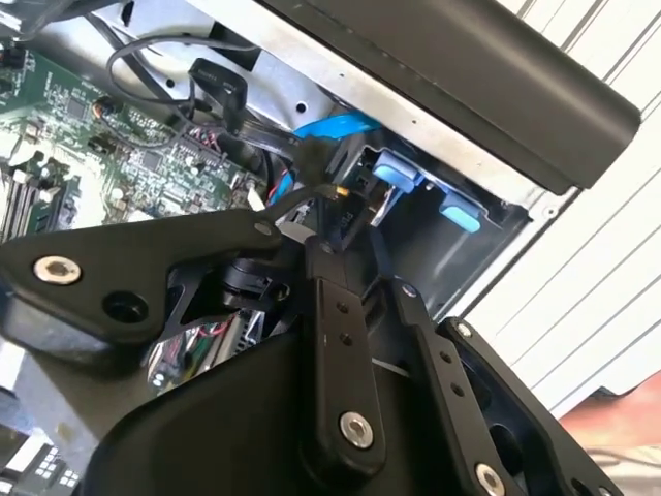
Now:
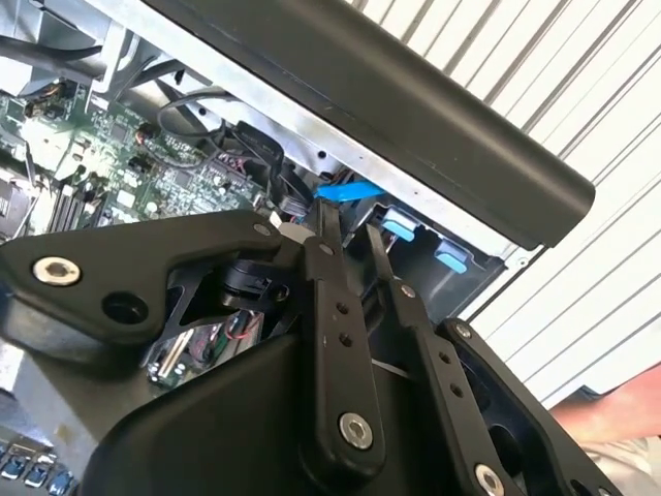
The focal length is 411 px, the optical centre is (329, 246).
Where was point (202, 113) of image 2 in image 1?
[170, 85]
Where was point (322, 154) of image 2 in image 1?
[301, 108]
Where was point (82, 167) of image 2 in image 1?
[39, 153]
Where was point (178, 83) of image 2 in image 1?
[126, 24]
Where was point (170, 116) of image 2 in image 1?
[133, 86]
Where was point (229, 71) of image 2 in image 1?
out of view
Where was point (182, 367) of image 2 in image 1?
[160, 377]
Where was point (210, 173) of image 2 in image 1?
[181, 152]
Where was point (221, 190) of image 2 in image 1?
[194, 171]
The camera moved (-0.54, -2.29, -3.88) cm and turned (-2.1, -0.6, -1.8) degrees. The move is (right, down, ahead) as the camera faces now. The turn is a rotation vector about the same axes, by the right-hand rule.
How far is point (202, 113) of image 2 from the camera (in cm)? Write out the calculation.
In image 1: (170, 85)
Lens distortion: small
With the camera's turn undone = (170, 85) rotated by (2.1, 0.6, 1.8) degrees = (178, 63)
Parallax in y = 63 − 113 = -50 px
Pixels from centre = 63 − 246 = -183 px
Depth = (focal length × move down − pixels from centre × move ahead) / parallax = (411 × (-2.29) − (-183) × (-3.88)) / (-50) = (-941.19 − 710.04) / (-50) = -1651.23 / (-50) = 33.0 cm
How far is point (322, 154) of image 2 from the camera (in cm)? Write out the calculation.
In image 1: (301, 108)
Lens distortion: small
With the camera's turn undone = (301, 108) rotated by (2.1, 0.6, 1.8) degrees = (310, 90)
Parallax in y = 90 − 154 = -64 px
Pixels from centre = 90 − 246 = -156 px
Depth = (focal length × move down − pixels from centre × move ahead) / parallax = (411 × (-2.29) − (-156) × (-3.88)) / (-64) = (-941.19 − 605.28) / (-64) = -1546.47 / (-64) = 24.2 cm
